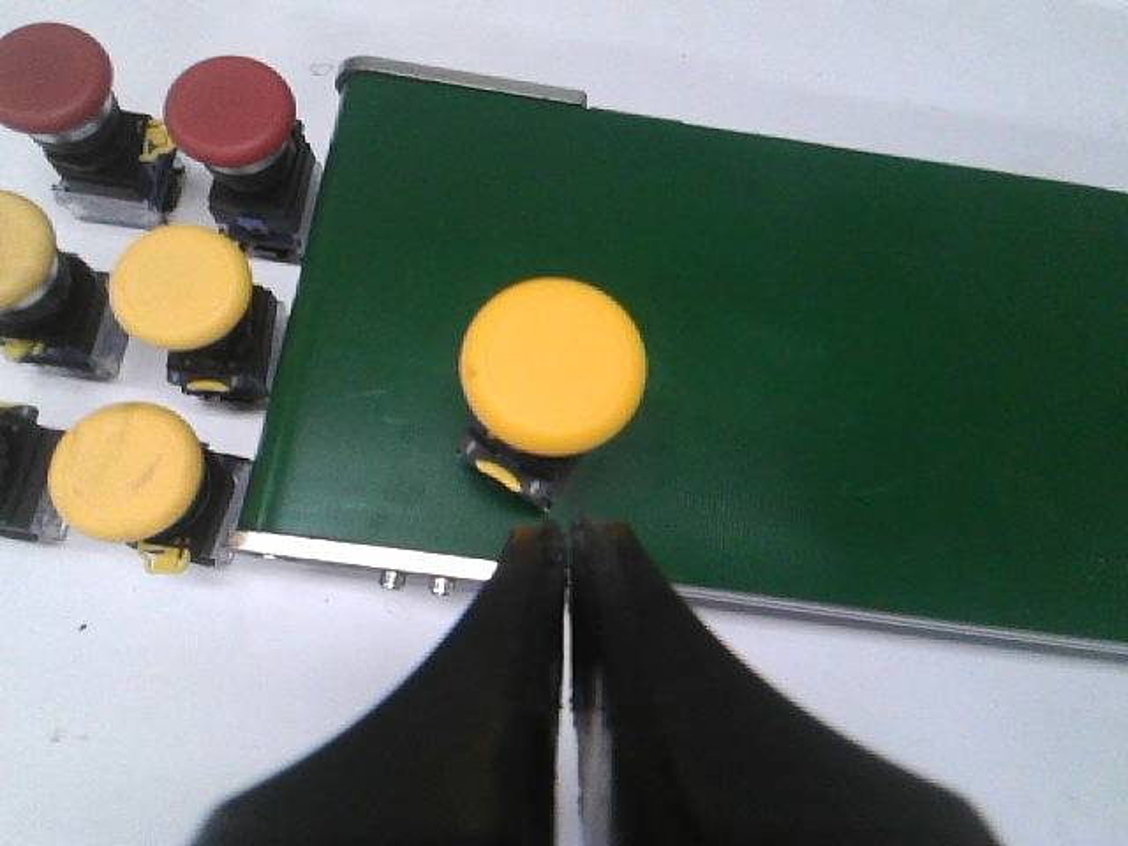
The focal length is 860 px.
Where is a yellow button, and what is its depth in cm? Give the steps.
Location: (554, 353)
Opposite edges: (460, 366), (645, 366)
Size in pixels = 645 - 460 = 185 px
Physical size: about 4.4 cm
Depth = focal length * physical size / size in pixels = 860 * 4.4 / 185 = 20.5 cm
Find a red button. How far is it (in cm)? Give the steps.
Location: (230, 106)
Opposite edges: (166, 111), (295, 111)
Size in pixels = 295 - 166 = 129 px
Physical size: about 3.7 cm
Depth = focal length * physical size / size in pixels = 860 * 3.7 / 129 = 24.7 cm
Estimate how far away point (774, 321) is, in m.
0.266
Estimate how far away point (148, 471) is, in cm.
22.9
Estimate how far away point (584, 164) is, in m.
0.275
